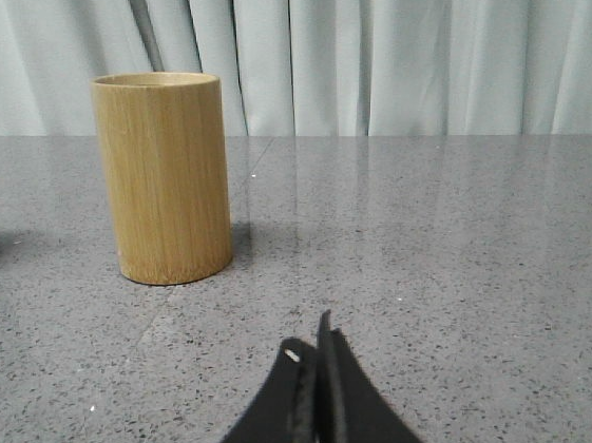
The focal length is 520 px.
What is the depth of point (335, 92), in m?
0.745
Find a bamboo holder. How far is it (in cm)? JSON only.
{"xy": [158, 118], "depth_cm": 30.8}
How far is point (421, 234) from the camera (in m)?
0.422
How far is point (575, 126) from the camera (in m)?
0.718
